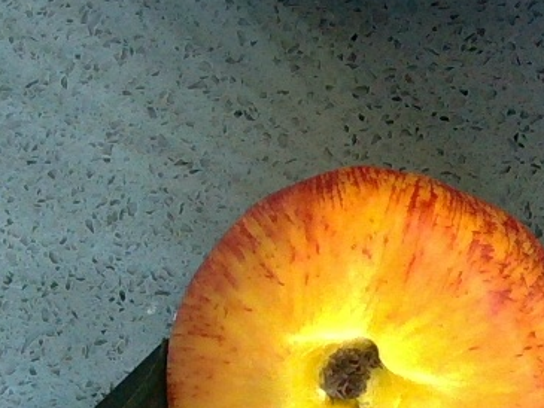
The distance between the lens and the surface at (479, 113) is 13.7 cm.
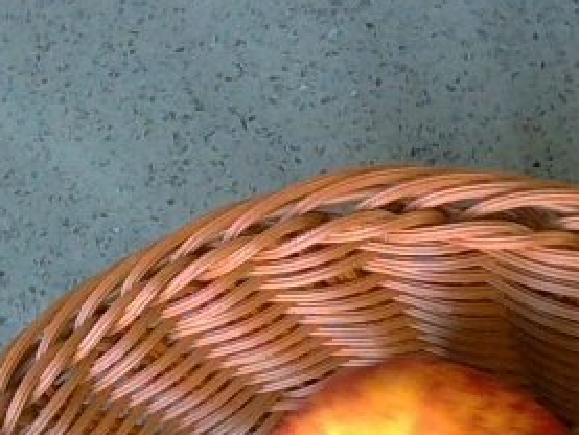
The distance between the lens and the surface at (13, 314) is 28.6 cm.
